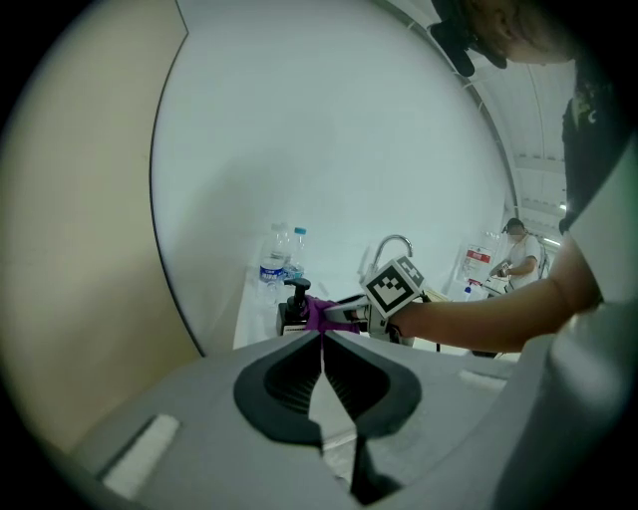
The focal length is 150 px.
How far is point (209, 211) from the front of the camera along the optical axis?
1.386 feet

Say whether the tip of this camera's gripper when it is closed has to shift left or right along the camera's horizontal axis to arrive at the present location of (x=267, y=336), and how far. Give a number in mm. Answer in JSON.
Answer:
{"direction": "left", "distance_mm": 123}

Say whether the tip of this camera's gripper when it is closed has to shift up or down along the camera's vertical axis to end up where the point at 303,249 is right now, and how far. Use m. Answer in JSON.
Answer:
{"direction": "up", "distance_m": 0.074}

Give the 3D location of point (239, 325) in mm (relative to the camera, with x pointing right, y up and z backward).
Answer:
(-170, -149, -279)

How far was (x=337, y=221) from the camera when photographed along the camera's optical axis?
589 millimetres

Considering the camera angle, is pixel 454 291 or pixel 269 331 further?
pixel 454 291

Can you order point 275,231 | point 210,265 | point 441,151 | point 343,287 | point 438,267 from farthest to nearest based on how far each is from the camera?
1. point 438,267
2. point 441,151
3. point 343,287
4. point 210,265
5. point 275,231

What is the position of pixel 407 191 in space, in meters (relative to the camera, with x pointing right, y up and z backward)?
(0.440, 0.321, -0.668)

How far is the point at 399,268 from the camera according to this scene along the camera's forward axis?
0.200 metres

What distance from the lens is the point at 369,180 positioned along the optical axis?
1.914 feet

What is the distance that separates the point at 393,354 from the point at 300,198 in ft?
1.729

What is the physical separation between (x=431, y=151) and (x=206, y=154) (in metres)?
1.088

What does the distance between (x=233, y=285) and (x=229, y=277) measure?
3.5 cm

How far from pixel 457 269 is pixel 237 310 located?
167.1 cm

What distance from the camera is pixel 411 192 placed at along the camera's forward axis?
0.678m

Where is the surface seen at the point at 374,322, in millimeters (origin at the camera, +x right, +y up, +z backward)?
(88, -110, -226)

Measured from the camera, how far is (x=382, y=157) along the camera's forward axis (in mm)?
571

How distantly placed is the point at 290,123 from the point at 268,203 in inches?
11.89

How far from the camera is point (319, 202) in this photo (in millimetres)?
543

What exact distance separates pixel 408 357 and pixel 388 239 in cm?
59.5

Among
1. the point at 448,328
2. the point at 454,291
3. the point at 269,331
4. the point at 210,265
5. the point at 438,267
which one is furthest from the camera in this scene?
the point at 454,291

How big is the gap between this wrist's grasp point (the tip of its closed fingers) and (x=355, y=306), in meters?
0.154

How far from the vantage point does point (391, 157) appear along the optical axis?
58.6cm

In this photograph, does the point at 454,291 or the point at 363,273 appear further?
the point at 454,291

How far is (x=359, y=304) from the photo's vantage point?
0.819 feet

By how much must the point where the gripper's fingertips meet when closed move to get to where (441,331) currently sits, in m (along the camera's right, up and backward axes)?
(0.176, -0.063, -0.068)

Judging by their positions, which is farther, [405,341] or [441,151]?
[441,151]
